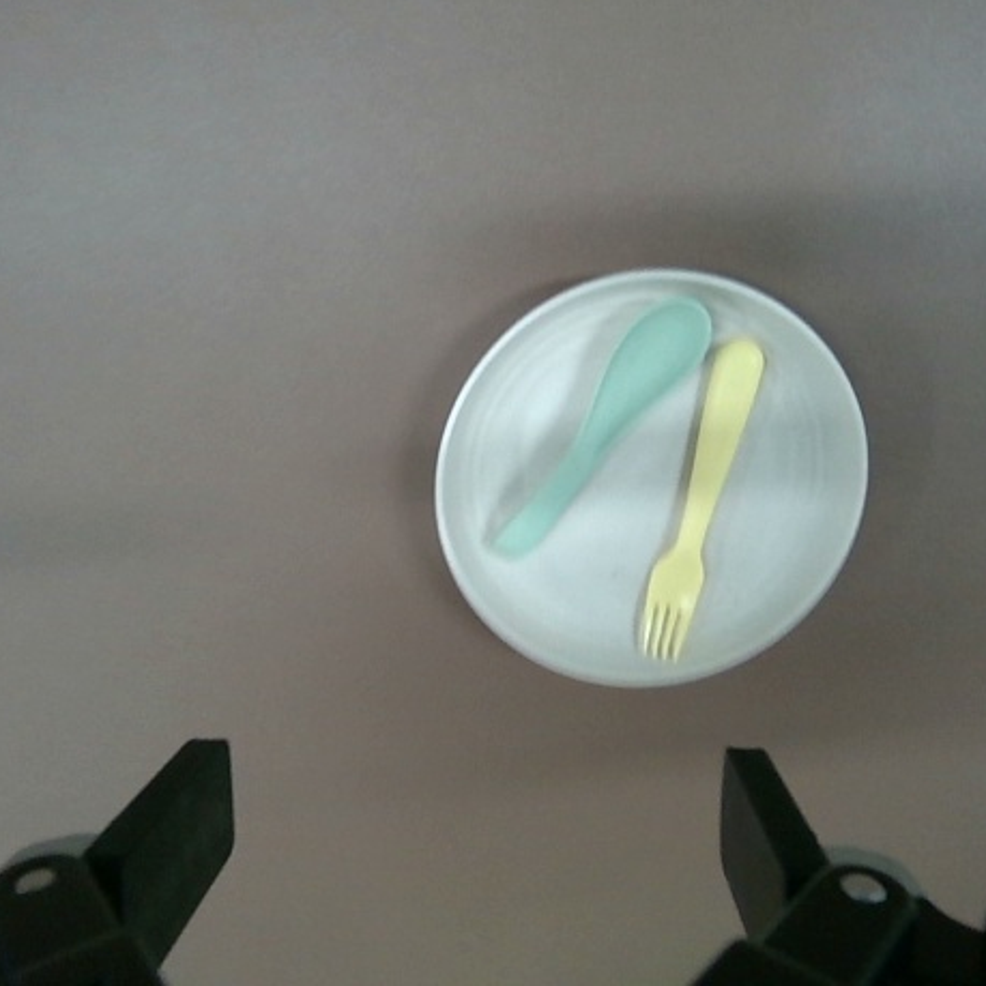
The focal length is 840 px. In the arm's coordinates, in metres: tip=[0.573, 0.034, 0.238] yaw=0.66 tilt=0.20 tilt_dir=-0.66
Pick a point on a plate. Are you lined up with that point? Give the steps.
Plate: pixel (563, 604)
Spot straight below the gripper: (482, 474)
Offset right in the image ≈ 0.037 m
Offset up in the image ≈ -0.069 m
Image right, in the arm's axes = (cos(yaw), sin(yaw)) = (cos(0.66), sin(0.66)) = (0.790, 0.613)
Image up, in the arm's axes = (-sin(yaw), cos(yaw)) = (-0.613, 0.790)
Move = offset right × image right + offset up × image up = 0.037 × (0.790, 0.613) + (-0.069) × (-0.613, 0.790) = (0.072, -0.032) m
Target = tip + move = (0.573, 0.034) + (0.072, -0.032) = (0.645, 0.002) m
Distance to move = √(0.072² + (-0.032)²) = 0.079 m
Lined up (within 0.02 m)? 0.079 ≥ 0.02, so no
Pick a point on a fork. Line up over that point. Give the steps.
Fork: pixel (735, 372)
Spot straight below the gripper: (482, 474)
Offset right in the image ≈ 0.117 m
Offset up in the image ≈ 0.046 m
Image right, in the arm's axes = (cos(yaw), sin(yaw)) = (cos(0.66), sin(0.66)) = (0.790, 0.613)
Image up, in the arm's axes = (-sin(yaw), cos(yaw)) = (-0.613, 0.790)
Move = offset right × image right + offset up × image up = 0.117 × (0.790, 0.613) + 0.046 × (-0.613, 0.790) = (0.064, 0.108) m
Target = tip + move = (0.573, 0.034) + (0.064, 0.108) = (0.637, 0.142) m
Distance to move = √(0.064² + 0.108²) = 0.126 m
Already lined up (within 0.02 m)? 0.126 ≥ 0.02, so no
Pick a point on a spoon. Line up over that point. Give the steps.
Spoon: pixel (664, 346)
Spot straight below the gripper: (482, 474)
Offset right in the image ≈ 0.082 m
Offset up in the image ≈ 0.059 m
Image right, in the arm's axes = (cos(yaw), sin(yaw)) = (cos(0.66), sin(0.66)) = (0.790, 0.613)
Image up, in the arm's axes = (-sin(yaw), cos(yaw)) = (-0.613, 0.790)
Move = offset right × image right + offset up × image up = 0.082 × (0.790, 0.613) + 0.059 × (-0.613, 0.790) = (0.029, 0.097) m
Target = tip + move = (0.573, 0.034) + (0.029, 0.097) = (0.602, 0.131) m
Distance to move = √(0.029² + 0.097²) = 0.101 m
Already lined up (within 0.02 m)? 0.101 ≥ 0.02, so no
